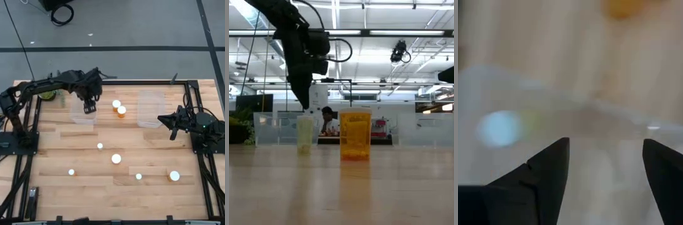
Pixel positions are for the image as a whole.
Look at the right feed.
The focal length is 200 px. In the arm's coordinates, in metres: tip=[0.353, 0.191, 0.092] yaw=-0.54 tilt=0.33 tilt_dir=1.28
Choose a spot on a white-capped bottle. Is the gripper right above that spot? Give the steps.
White-capped bottle: pixel (500, 127)
Spot straight below the gripper: (610, 129)
Error right in the image ~ -0.115 m
Error up in the image ~ 0.002 m
Image right, in the arm's axes = (cos(yaw), sin(yaw)) = (cos(-0.54), sin(-0.54)) = (0.858, -0.514)
Image up, in the arm's axes = (-sin(yaw), cos(yaw)) = (0.514, 0.858)
Move = error right * image right + error up * image up = -0.115 * (0.858, -0.514) + 0.002 * (0.514, 0.858) = (-0.098, 0.061) m
New position = tip + move = (0.353, 0.191) + (-0.098, 0.061) = (0.255, 0.252) m
Length of the move = sqrt((-0.098)**2 + 0.061**2) = 0.115 m
Lined up (within 0.02 m)? 0.115 >= 0.02, so no
